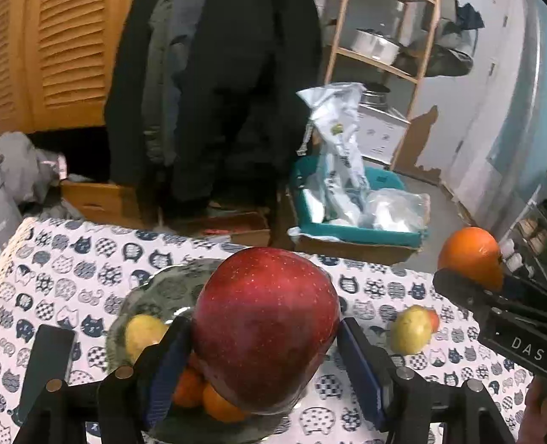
Tell me how far into the scene the large dark red apple at (x=265, y=327) sits, measured from the camera. Roughly is fine. Answer in a sentence.

The z-distance from the camera to the large dark red apple at (x=265, y=327) is 9 centimetres.

What's the distance from my viewpoint to the small red-orange fruit at (x=432, y=320)? Roughly is fine. Answer in a sentence.

Along the camera's viewing axis, the small red-orange fruit at (x=432, y=320) is 35 centimetres out.

Of the two, the yellow-green fruit at (x=139, y=335) and the surface at (x=235, y=250), which one is farther back? Answer in a sentence.

When the yellow-green fruit at (x=139, y=335) and the surface at (x=235, y=250) are compared by camera distance, the farther is the surface at (x=235, y=250).

Estimate how far from the lens the surface at (x=463, y=400) is. Roughly is fine. Answer in a sentence.

From where the picture was taken, the surface at (x=463, y=400) is about 5 centimetres away.

Taking the surface at (x=367, y=400) as the reference, how far behind it is the surface at (x=360, y=285) in depth? Roughly is fine. Answer in a sentence.

Compared with the surface at (x=367, y=400), the surface at (x=360, y=285) is farther from the lens by 34 centimetres.

Let me know the depth of the surface at (x=444, y=356). Roughly is fine. Answer in a sentence.

Looking through the camera, the surface at (x=444, y=356) is about 35 centimetres away.

